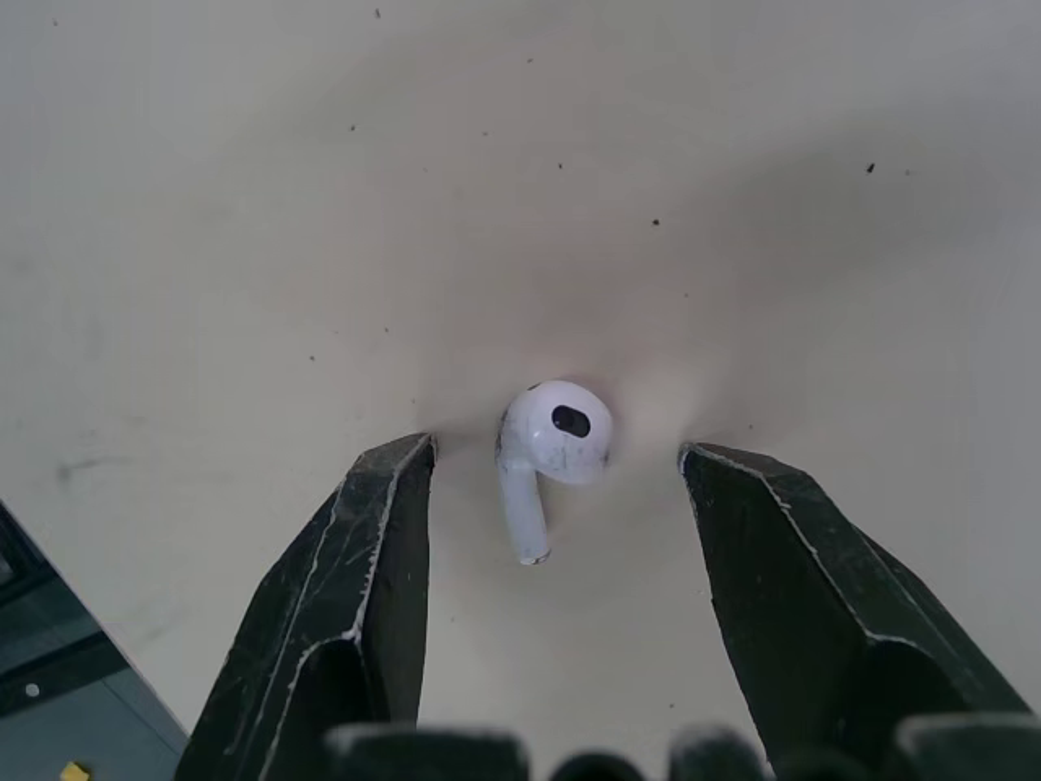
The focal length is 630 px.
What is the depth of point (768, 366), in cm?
10.3
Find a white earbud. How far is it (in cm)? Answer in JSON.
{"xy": [553, 430], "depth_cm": 9.3}
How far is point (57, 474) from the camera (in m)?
0.12
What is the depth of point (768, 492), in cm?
7.6
